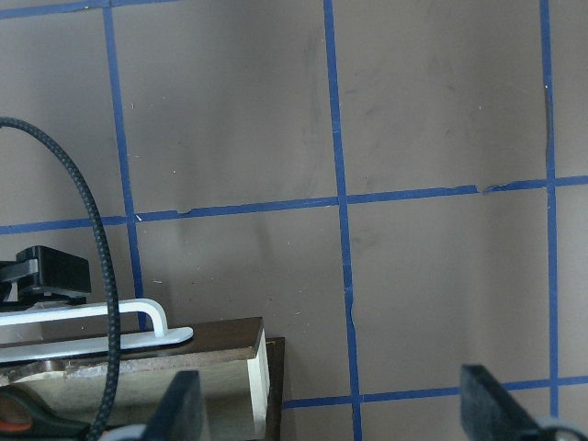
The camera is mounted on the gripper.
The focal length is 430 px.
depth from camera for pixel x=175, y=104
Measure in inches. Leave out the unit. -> 18.8
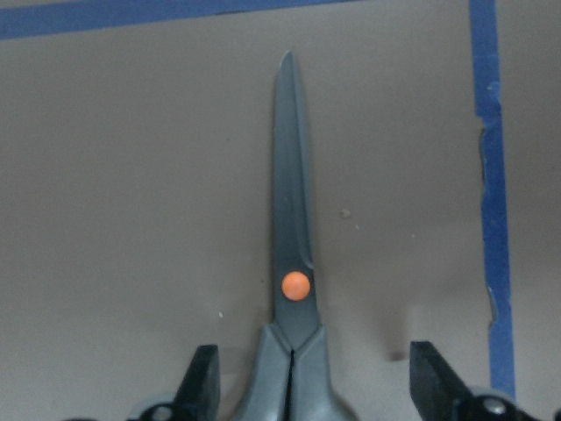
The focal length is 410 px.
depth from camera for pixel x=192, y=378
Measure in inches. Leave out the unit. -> 5.0
